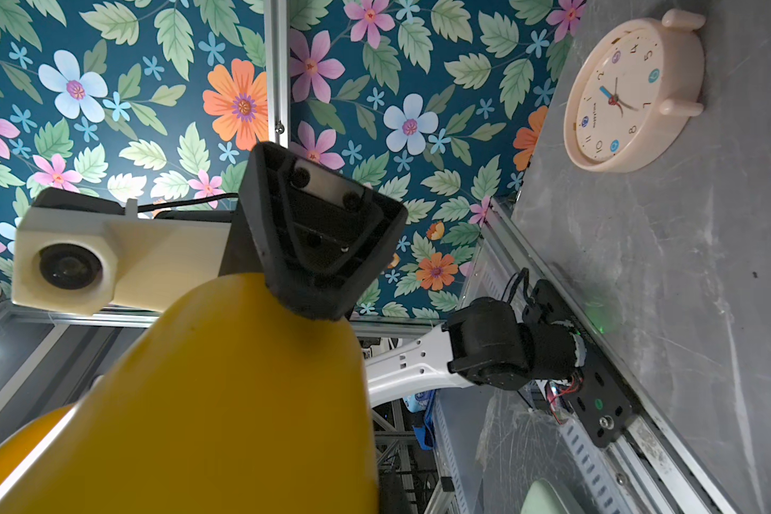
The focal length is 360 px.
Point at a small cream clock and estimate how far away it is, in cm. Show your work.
Position in the image: (634, 95)
Opposite edges: (572, 88), (699, 91)
Size in pixels = sqrt((699 - 572)^2 + (91 - 88)^2) = 127 px
True size ≈ 12.4 cm
Depth = focal length * true size / size in pixels = 360 * 12.4 / 127 = 35.1 cm
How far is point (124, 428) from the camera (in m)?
0.065
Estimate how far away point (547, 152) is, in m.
0.508
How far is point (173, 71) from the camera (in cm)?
52.5
